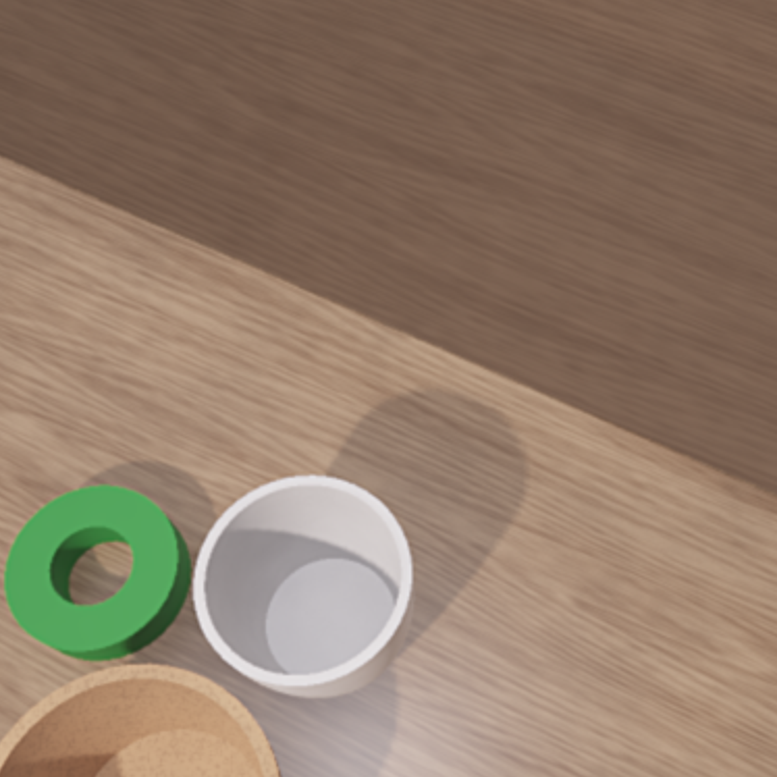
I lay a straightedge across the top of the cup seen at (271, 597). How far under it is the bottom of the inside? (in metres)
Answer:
0.062
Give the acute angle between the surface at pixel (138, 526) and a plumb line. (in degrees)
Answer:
90
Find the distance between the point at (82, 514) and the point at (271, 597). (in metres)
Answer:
0.081
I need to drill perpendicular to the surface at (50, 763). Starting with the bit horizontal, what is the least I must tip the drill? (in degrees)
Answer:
12
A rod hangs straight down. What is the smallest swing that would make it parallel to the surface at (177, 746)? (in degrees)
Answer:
90
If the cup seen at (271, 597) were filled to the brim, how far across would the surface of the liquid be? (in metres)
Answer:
0.066
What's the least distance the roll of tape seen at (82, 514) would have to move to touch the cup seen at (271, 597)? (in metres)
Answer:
0.027
